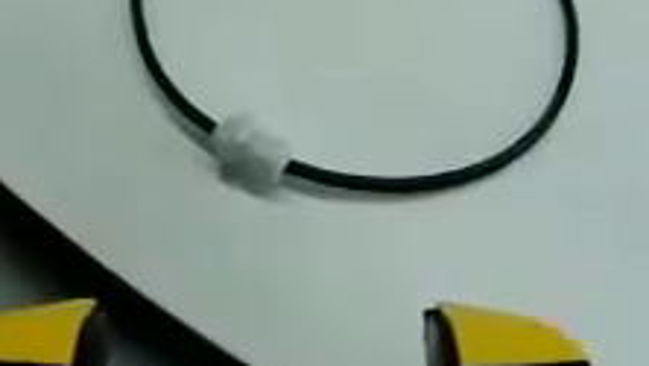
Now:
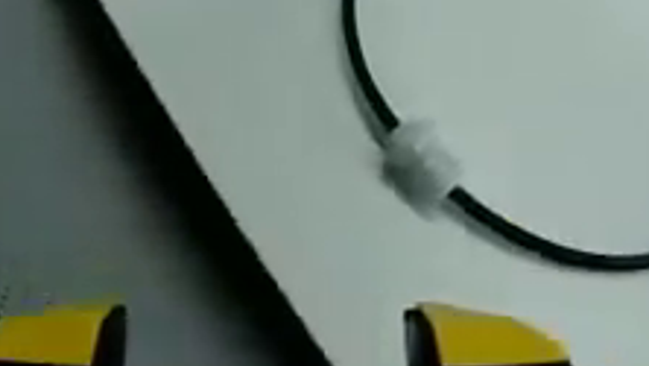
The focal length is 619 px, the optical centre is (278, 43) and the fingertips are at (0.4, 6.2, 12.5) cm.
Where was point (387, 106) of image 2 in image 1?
[201, 113]
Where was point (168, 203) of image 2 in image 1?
[40, 273]
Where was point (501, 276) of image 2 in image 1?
[351, 226]
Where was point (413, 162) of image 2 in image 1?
[241, 153]
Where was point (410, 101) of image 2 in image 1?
[223, 102]
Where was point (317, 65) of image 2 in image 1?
[130, 96]
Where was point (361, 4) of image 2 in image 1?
[153, 31]
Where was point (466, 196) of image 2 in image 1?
[301, 165]
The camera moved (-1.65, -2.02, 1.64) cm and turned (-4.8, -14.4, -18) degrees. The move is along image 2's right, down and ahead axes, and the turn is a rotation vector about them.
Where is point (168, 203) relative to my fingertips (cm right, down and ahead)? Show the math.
Same point in image 1: (40, 273)
Lens distortion: too large to triangulate
Depth ≈ 26.0 cm
Right of the camera ≈ -4.8 cm
Down from the camera ≈ 6.9 cm
Offset = (right, down, depth) - fingertips = (-4.8, 6.9, 26.0) - (0.4, 6.2, 12.5) = (-5.2, 0.7, 13.5) cm
Between the fingers? no
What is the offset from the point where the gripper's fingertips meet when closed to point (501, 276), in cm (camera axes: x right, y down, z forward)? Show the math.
Same point in image 1: (351, 226)
Lens distortion: too large to triangulate
Depth ≈ 21.7 cm
Right of the camera ≈ 8.6 cm
Down from the camera ≈ 9.0 cm
Offset = (right, down, depth) - fingertips = (8.6, 9.0, 21.7) - (0.4, 6.2, 12.5) = (8.2, 2.8, 9.2) cm
Between the fingers? no
